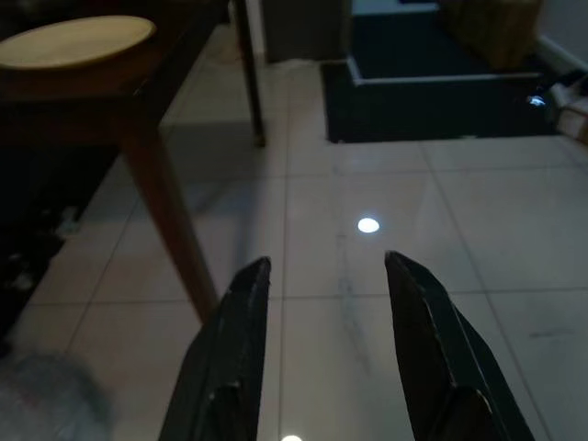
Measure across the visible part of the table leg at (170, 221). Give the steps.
Physical size ≈ 5.0 cm
Edges: (157, 227), (187, 214)
Size in the image = √((187 - 157)² + (227 - 214)²) = 33 px
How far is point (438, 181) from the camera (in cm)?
134.4
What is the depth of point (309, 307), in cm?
100.2
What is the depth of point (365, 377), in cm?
86.5
